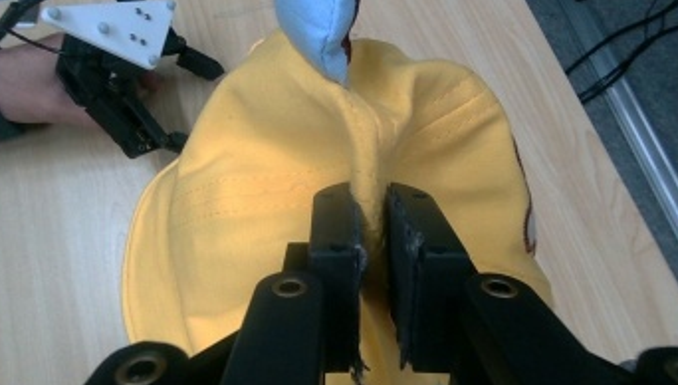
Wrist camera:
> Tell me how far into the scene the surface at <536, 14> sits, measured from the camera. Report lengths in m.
1.247 m
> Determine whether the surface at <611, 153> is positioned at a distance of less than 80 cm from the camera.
nope
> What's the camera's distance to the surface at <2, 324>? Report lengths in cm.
34.2 cm
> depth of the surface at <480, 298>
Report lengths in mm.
69 mm
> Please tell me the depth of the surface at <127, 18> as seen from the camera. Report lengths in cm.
29.8 cm
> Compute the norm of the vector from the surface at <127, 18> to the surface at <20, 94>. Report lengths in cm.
12.6 cm
